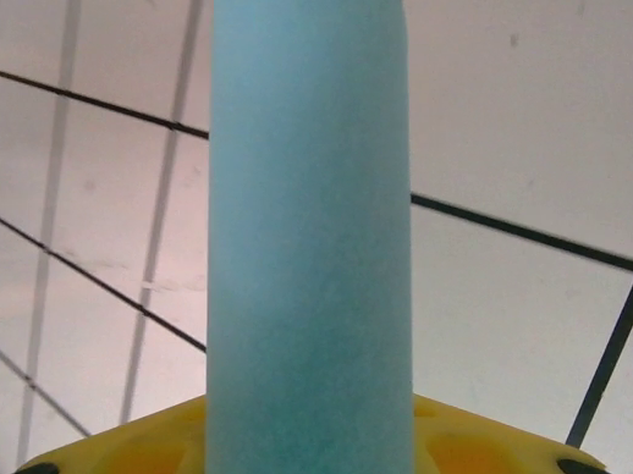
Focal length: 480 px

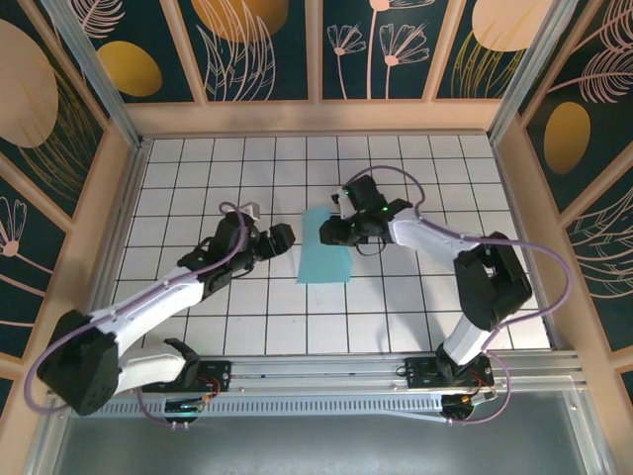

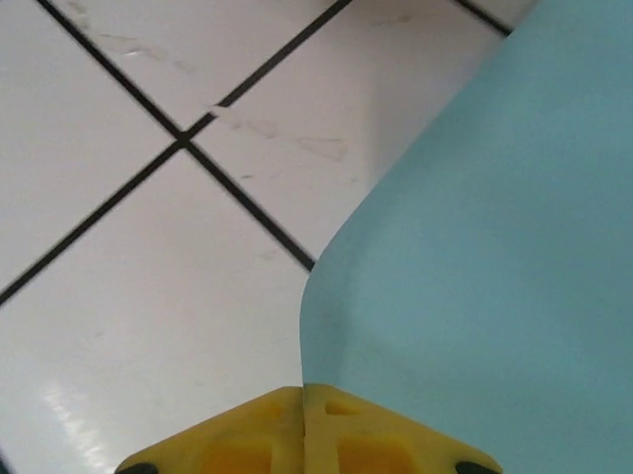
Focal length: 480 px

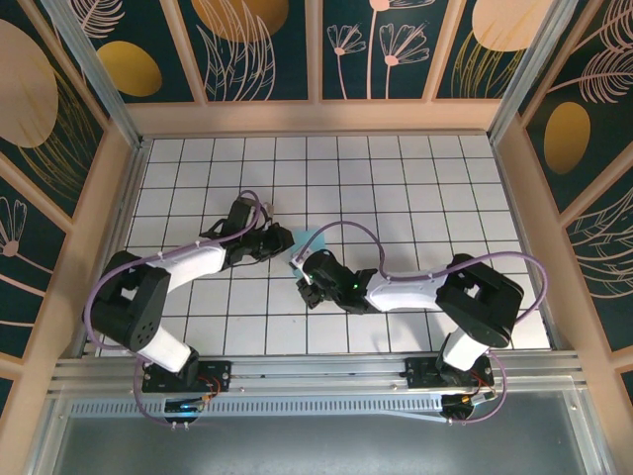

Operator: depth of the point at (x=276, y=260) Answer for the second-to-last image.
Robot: 14.1 cm
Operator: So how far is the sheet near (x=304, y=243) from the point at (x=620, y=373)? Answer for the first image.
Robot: 13.6 cm
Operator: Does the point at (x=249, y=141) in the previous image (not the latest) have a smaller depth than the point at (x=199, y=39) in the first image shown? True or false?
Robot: True
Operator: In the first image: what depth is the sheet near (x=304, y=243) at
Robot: 5.5 cm
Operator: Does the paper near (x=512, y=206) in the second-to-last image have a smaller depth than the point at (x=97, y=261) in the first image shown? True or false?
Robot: True
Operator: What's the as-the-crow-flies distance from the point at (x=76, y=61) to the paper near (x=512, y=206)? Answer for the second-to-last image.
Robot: 15.3 cm
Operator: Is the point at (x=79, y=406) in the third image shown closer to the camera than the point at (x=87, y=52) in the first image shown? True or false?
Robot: True
